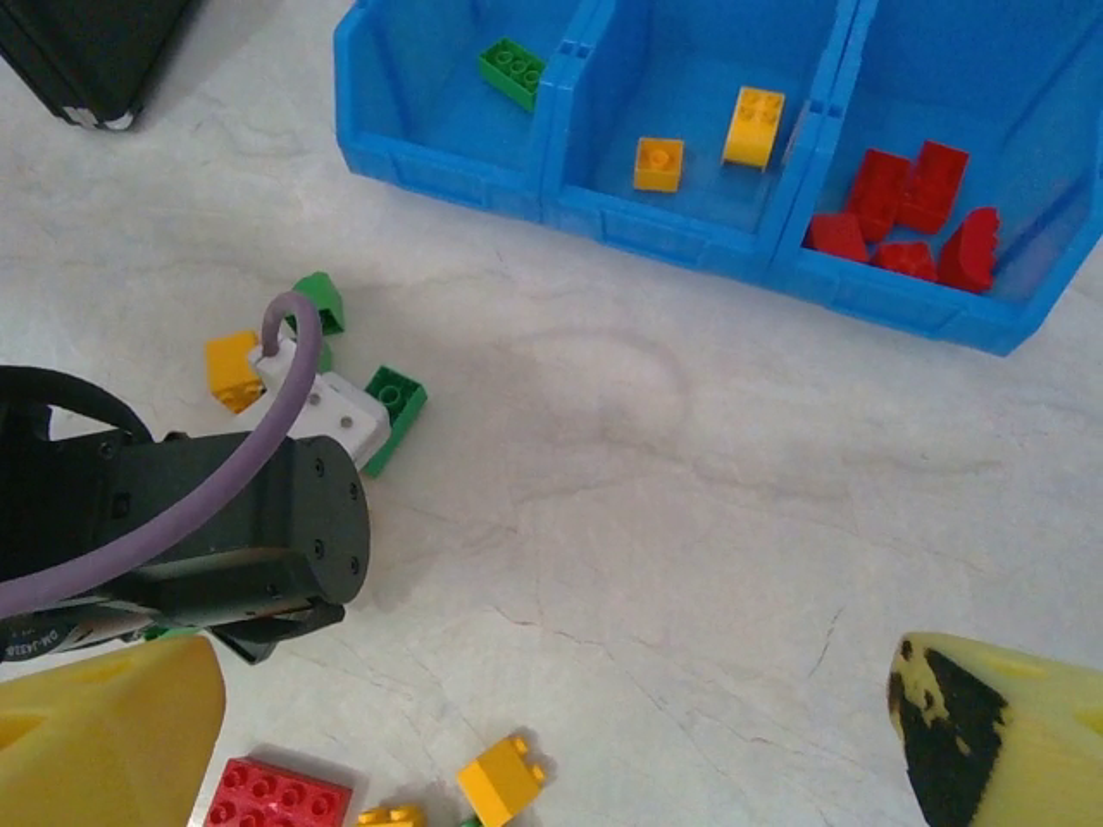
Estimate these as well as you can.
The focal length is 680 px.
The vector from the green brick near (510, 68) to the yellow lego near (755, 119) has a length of 19 cm.
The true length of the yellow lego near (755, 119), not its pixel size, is 5 cm.
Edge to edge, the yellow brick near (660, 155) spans 3 cm.
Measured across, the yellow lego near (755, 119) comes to 3 cm.
